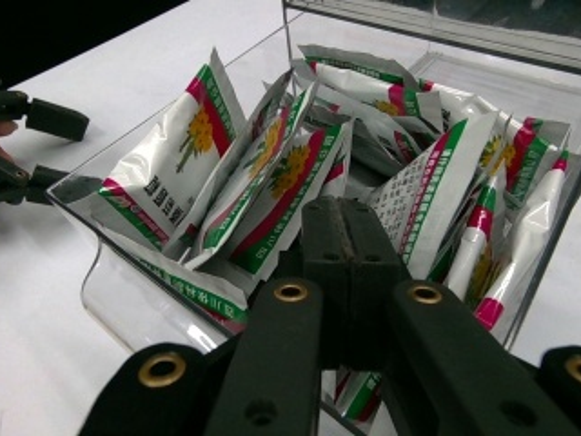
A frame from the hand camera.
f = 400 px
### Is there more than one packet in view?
Yes, there is more than one packet in view.

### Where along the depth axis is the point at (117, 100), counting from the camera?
36.5 centimeters

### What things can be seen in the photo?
The photo shows a clear plastic box, many printed sachets, a white table surface, a black gripper and other black jointed parts at the left edge.

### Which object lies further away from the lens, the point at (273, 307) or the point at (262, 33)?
The point at (262, 33)

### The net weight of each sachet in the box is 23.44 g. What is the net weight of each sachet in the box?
Each sachet in the box has a net weight of 23.44 g.

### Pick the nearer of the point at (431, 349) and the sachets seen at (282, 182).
The point at (431, 349)

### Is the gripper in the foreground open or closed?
The gripper in the foreground is closed.

